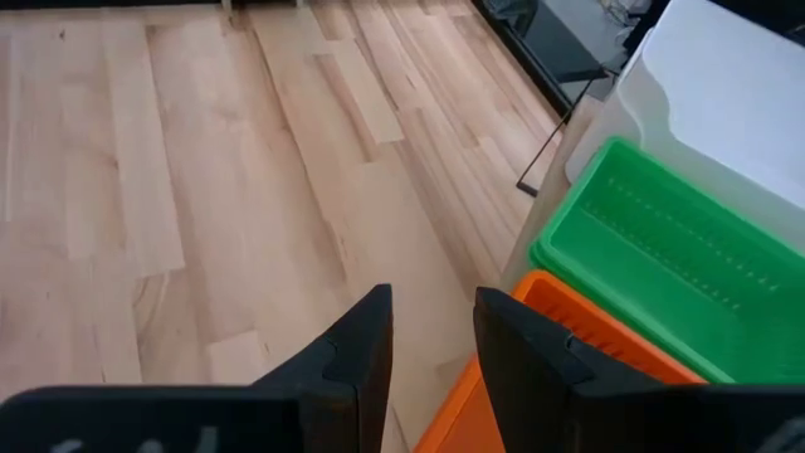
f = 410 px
Would the hand remain short of the green basket at (677, 266) following a 8 cm forward move along its axis?
Yes.

What is the fingertip distance to the orange basket at (574, 312), in centimeters?
Approximately 10.9 cm.

